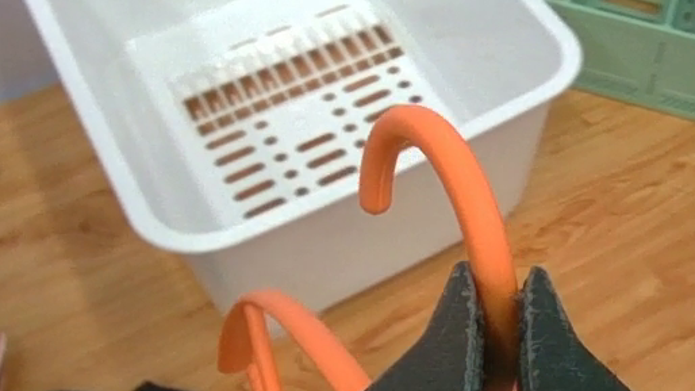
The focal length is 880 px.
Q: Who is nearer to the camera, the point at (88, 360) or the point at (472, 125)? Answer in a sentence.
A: The point at (472, 125) is closer to the camera.
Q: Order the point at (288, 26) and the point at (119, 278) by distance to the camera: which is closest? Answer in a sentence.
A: That's the point at (119, 278).
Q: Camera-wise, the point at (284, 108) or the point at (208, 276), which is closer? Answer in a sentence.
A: The point at (208, 276) is in front.
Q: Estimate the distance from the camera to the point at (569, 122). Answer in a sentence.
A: It's about 705 mm away.
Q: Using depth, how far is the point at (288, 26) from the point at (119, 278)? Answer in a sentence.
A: I'd say 251 mm.
